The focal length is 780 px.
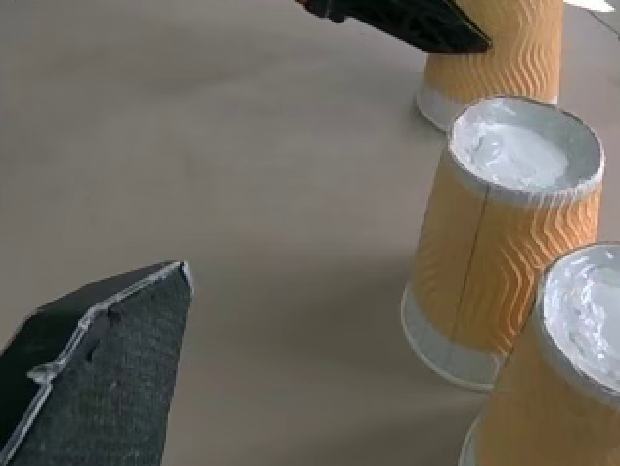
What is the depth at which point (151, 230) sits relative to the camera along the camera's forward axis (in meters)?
0.343

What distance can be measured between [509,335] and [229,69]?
0.777ft

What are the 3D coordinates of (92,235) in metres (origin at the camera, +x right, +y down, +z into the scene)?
(-0.092, 0.001, 0.342)

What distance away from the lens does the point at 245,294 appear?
12.37 inches

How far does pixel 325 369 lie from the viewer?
0.287 metres

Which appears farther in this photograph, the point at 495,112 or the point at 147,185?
the point at 147,185

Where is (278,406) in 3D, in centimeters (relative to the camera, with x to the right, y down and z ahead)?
(-1.0, 6.0, 27.6)

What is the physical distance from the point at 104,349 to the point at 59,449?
11mm

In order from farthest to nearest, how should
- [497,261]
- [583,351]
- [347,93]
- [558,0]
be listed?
1. [347,93]
2. [558,0]
3. [497,261]
4. [583,351]

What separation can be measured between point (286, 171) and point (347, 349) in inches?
4.17

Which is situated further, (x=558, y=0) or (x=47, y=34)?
(x=47, y=34)

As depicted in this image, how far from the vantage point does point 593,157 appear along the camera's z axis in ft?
0.804

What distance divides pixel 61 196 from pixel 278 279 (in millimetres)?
113

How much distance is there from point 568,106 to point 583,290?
0.725 feet

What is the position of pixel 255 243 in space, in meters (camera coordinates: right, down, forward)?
(-0.022, 0.004, 0.334)

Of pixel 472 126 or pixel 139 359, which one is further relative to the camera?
pixel 472 126

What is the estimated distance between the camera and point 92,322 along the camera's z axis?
0.077 m

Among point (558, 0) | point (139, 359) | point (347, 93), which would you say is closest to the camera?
point (139, 359)

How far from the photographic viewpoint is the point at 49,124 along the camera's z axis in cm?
40.0

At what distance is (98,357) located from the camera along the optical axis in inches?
3.03

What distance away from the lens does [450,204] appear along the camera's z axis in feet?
0.817

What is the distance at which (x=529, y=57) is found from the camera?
0.347 meters

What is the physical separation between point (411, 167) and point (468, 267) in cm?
12.0
